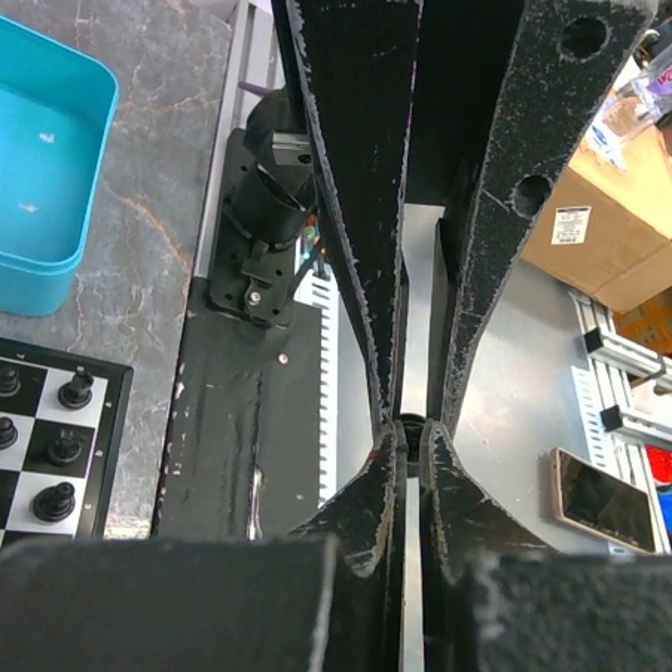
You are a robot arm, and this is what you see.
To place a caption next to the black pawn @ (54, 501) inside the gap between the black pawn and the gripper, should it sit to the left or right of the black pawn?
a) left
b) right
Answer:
b
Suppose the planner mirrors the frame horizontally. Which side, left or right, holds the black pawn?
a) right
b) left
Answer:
a
